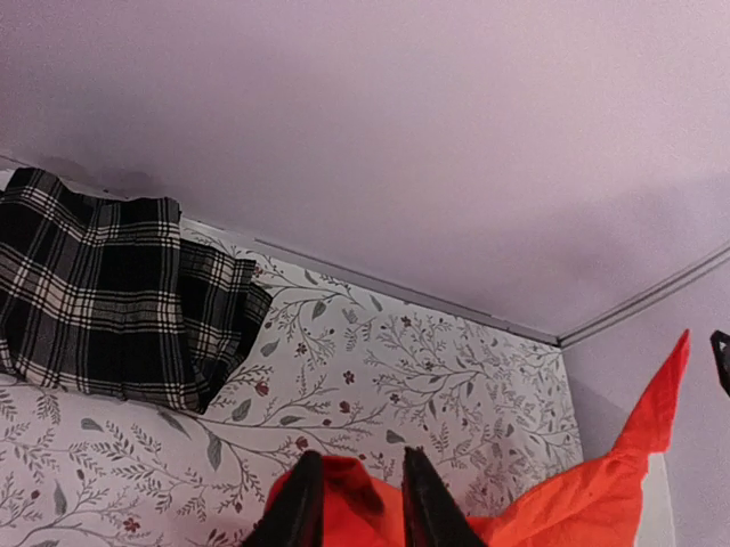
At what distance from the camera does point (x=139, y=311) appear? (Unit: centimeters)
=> 29.9cm
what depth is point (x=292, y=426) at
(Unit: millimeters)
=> 397mm
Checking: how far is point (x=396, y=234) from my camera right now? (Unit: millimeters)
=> 510mm
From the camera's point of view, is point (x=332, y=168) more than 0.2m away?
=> yep
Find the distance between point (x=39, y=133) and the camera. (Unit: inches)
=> 12.3in
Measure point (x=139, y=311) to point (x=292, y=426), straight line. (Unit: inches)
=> 8.0in
